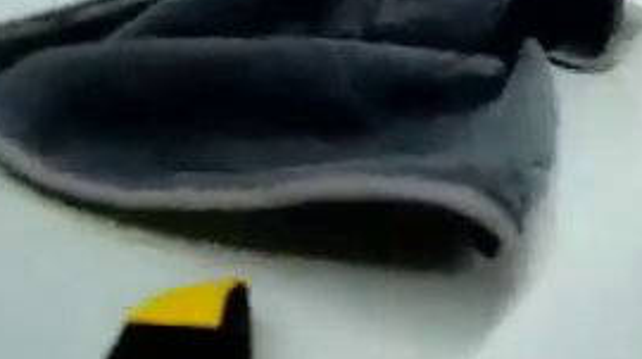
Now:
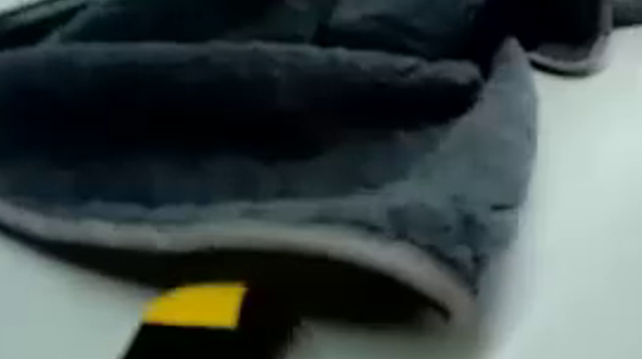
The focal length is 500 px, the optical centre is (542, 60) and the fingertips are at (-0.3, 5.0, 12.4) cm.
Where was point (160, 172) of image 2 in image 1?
[224, 147]
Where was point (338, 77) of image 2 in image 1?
[385, 68]
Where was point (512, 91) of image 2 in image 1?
[534, 83]
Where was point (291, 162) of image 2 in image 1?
[345, 138]
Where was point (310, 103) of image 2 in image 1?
[359, 91]
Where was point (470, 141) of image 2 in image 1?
[500, 124]
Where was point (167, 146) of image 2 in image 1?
[229, 126]
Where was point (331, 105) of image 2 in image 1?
[378, 93]
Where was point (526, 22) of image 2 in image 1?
[546, 22]
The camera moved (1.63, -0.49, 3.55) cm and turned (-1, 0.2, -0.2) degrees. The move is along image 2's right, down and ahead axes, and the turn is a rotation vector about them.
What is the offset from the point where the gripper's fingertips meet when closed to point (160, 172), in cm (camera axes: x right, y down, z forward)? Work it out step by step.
Match in image 1: (224, 147)
Lens distortion: too large to triangulate
Estimated depth ≈ 13.1 cm
Right of the camera ≈ -13.1 cm
Down from the camera ≈ 3.8 cm
Offset = (right, down, depth) − fingertips = (-13.1, 3.8, 13.1) − (-0.3, 5.0, 12.4) = (-12.8, -1.2, 0.7) cm
Would the fingertips close on that exact spot? no
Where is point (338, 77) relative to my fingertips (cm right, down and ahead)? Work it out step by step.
Match in image 1: (385, 68)
Lens distortion: too large to triangulate
Estimated depth ≈ 17.2 cm
Right of the camera ≈ -7.4 cm
Down from the camera ≈ 0.6 cm
Offset = (right, down, depth) − fingertips = (-7.4, 0.6, 17.2) − (-0.3, 5.0, 12.4) = (-7.1, -4.4, 4.8) cm
Would the fingertips close on that exact spot? no
